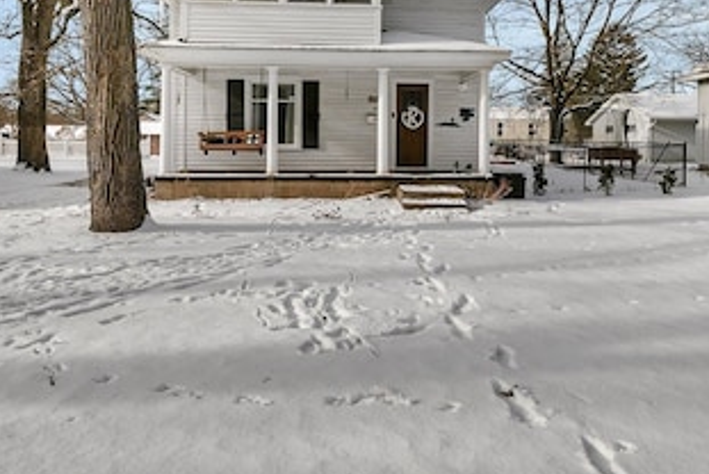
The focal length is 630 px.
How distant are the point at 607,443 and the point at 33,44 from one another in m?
21.0

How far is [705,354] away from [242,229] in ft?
19.8

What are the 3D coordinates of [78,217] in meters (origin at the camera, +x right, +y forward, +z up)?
(-3.95, 9.43, 0.33)

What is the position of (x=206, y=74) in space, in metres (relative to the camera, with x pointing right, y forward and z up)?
(-3.15, 13.39, 3.52)

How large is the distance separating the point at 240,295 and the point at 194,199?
7.60 m

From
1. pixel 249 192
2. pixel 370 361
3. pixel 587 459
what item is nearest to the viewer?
pixel 587 459

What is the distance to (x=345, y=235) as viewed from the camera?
7921 millimetres

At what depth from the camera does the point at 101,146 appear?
310 inches

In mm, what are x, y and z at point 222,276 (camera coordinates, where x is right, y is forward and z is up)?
(-1115, 5573, -316)

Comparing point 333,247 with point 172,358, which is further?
point 333,247

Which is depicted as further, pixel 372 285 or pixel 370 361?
pixel 372 285

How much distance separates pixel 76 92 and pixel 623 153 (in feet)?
81.8

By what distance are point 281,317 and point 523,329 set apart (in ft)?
5.23

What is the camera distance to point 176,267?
19.5 ft

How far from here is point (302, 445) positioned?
262cm

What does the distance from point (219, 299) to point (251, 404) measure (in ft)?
6.27

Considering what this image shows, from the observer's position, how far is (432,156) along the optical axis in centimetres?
1391

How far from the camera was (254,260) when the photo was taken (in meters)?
6.29

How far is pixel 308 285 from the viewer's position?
5.26 meters

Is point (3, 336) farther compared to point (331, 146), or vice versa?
point (331, 146)

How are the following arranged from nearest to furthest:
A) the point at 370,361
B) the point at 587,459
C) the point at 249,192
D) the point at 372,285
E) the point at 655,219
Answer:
the point at 587,459, the point at 370,361, the point at 372,285, the point at 655,219, the point at 249,192

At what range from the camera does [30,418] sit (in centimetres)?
292

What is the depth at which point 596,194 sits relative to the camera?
13.5 metres
